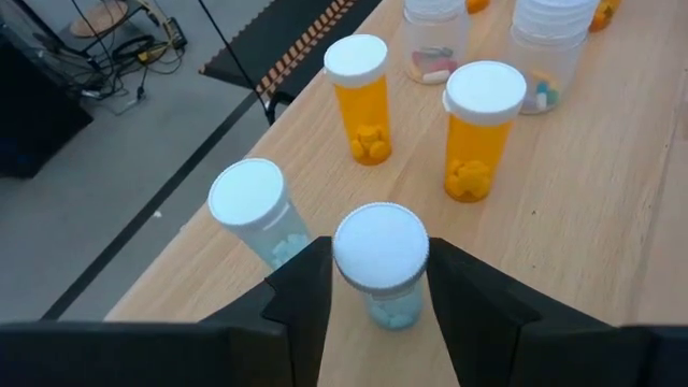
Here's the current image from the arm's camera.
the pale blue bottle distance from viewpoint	3.7in.
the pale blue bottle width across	1.0in.
